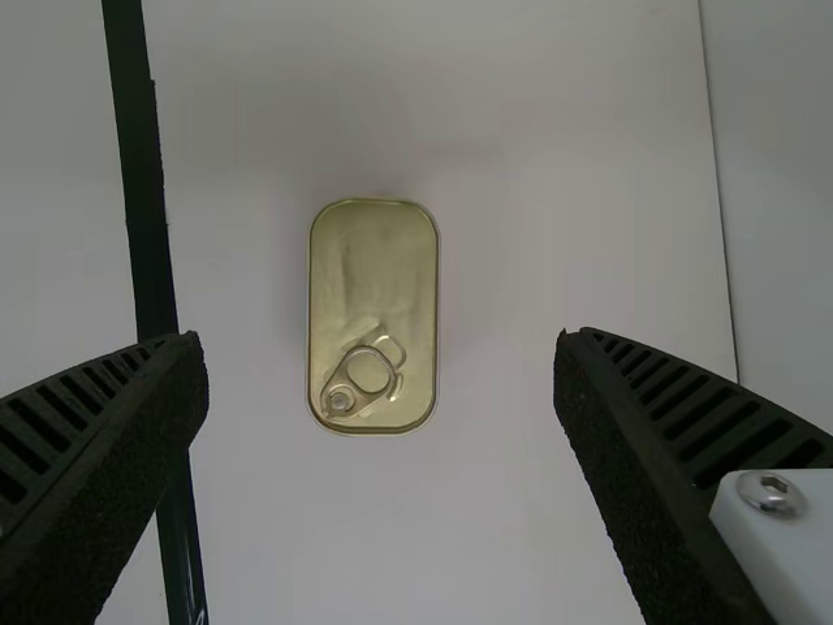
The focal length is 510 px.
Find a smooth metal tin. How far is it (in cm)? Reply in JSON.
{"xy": [374, 248], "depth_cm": 21.7}
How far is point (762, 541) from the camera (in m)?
0.056
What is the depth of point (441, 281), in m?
0.270
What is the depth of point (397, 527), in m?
0.264
